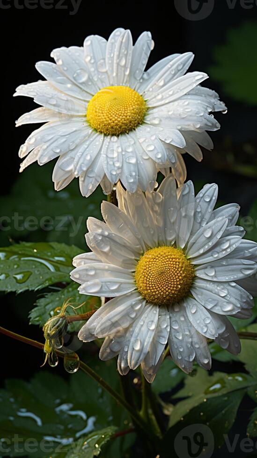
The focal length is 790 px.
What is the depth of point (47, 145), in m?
0.237
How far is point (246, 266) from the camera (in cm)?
22.9
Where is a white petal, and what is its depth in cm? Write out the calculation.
Position in the image: (181, 338)
Opposite edges: (176, 304), (186, 373)
Span in the image = sqrt((186 - 176)^2 + (373 - 304)^2) = 70 px
True span ≈ 2.0 cm
Depth = focal length * true span / span in the image = 790 * 2.0 / 70 = 22.6 cm
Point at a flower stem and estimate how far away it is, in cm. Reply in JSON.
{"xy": [80, 317], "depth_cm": 23.4}
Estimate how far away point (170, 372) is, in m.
0.316
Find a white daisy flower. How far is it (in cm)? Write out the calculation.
Position in the image: (117, 114)
Opposite edges: (18, 120), (224, 107)
Span in the image = sqrt((224 - 18)^2 + (120 - 107)^2) = 206 px
True span ≈ 6.5 cm
Depth = focal length * true span / span in the image = 790 * 6.5 / 206 = 24.9 cm
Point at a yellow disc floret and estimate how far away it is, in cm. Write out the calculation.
Position in the image: (164, 275)
Opposite edges: (143, 296), (184, 255)
Span in the image = sqrt((184 - 143)^2 + (296 - 255)^2) = 58 px
True span ≈ 1.8 cm
Depth = focal length * true span / span in the image = 790 * 1.8 / 58 = 24.5 cm
